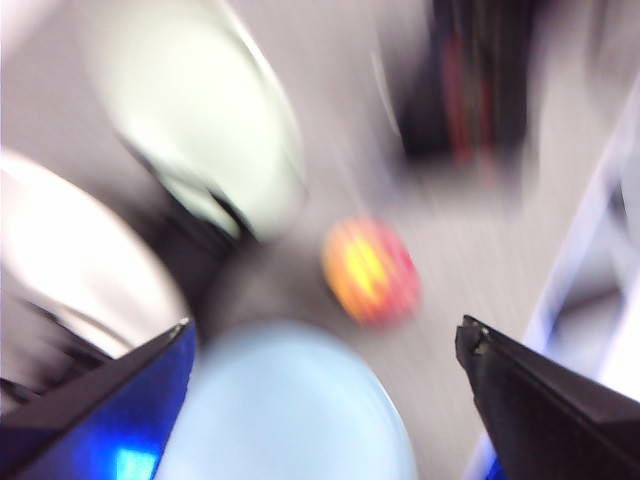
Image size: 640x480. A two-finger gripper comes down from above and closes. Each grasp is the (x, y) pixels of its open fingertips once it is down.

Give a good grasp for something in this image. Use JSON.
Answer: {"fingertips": [[325, 295], [425, 268]]}

